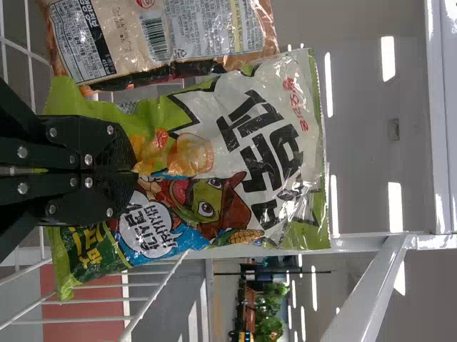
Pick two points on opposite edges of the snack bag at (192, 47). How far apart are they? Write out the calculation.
Actual size ≈ 19.3 cm
Endpoints: (48, 47), (277, 47)
Size in pixels = 277 - 48 = 229 px
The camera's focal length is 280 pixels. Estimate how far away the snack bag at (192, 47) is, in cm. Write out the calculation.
Distance from the camera = focal length · actual size / size in pixels = 280 · 19.3 / 229 = 23.6 cm
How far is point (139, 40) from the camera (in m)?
0.230
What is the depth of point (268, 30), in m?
0.259
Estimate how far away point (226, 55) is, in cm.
24.9
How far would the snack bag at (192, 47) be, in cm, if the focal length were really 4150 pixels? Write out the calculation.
Distance from the camera = focal length · actual size / size in pixels = 4150 · 19.3 / 229 = 349.8 cm
